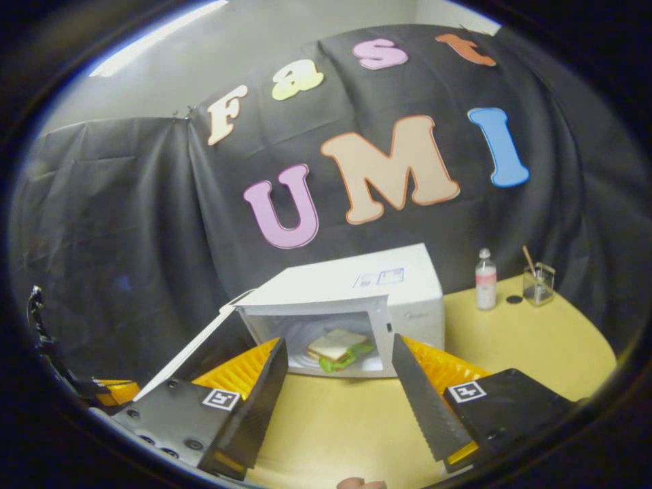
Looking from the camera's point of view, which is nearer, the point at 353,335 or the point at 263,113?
the point at 353,335

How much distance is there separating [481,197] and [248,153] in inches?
32.42

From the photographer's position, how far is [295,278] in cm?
53.7

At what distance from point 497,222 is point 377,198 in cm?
39.0

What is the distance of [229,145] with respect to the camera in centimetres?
75.4

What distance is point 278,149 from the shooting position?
0.688m

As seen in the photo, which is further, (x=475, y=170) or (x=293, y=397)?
(x=475, y=170)

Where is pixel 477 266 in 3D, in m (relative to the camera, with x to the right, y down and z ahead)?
(0.402, 0.065, 0.471)

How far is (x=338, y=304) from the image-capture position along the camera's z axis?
337 millimetres

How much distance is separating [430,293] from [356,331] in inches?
11.19

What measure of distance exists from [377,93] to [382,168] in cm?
30.9

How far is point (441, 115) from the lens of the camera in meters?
0.480

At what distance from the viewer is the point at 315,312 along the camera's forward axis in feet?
1.183

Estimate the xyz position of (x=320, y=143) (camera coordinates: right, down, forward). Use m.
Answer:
(-0.020, -0.371, 0.635)

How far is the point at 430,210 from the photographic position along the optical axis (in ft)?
1.880

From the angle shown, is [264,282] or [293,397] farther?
[264,282]

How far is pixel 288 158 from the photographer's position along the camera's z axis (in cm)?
68.5

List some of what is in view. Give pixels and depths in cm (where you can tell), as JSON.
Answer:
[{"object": "microwave", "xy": [374, 286], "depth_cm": 34.4}, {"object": "glass", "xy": [539, 284]}, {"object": "bottle", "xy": [485, 278], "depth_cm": 43.9}, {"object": "sandwich", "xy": [339, 348], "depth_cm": 41.0}]
